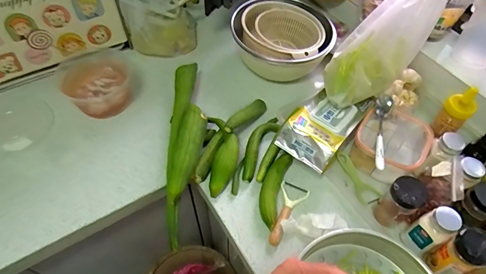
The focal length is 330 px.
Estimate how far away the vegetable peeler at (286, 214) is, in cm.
65.0
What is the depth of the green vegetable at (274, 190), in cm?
67.0
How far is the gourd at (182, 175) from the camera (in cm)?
65.9
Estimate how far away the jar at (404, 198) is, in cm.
61.3
